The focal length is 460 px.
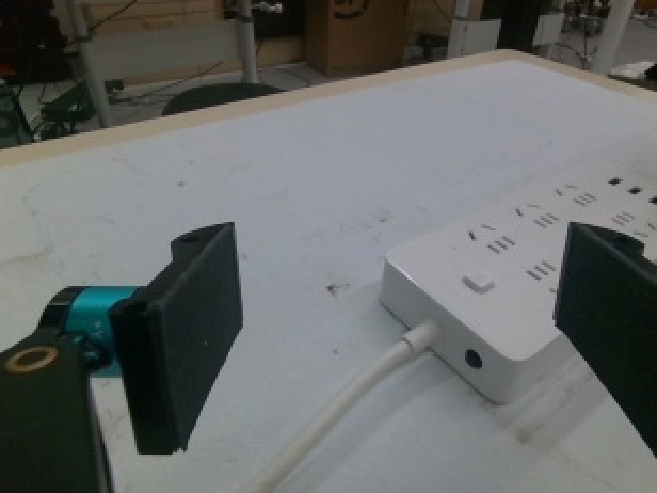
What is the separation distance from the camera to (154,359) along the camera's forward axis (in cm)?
7.2

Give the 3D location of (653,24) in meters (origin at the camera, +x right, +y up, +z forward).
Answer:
(2.524, 1.723, 3.407)

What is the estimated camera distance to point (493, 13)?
233.3 cm

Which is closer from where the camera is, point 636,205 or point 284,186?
point 636,205

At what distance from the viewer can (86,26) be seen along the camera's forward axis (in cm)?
148.2

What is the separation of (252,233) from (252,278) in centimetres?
4.2

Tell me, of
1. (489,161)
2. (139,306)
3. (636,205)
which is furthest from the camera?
(489,161)

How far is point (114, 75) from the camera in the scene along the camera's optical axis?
1671 millimetres

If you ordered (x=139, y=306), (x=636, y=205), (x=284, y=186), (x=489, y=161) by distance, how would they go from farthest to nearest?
(x=489, y=161), (x=284, y=186), (x=636, y=205), (x=139, y=306)

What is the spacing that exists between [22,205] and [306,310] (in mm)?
212

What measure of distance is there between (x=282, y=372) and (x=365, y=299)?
0.062 m

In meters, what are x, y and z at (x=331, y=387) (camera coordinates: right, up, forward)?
(0.002, -0.062, 0.205)

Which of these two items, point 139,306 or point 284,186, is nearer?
point 139,306

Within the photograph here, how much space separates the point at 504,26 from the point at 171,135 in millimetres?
1340

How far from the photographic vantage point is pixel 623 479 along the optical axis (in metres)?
0.171

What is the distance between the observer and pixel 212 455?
0.594 feet

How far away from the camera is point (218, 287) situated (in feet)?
0.312

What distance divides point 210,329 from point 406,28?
2.944 metres

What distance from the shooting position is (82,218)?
0.305 meters

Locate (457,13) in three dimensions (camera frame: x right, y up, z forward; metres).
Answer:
(0.613, 1.102, 2.150)

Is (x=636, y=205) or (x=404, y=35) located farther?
(x=404, y=35)

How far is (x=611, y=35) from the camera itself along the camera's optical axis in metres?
2.002

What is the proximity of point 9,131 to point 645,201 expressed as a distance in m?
1.611
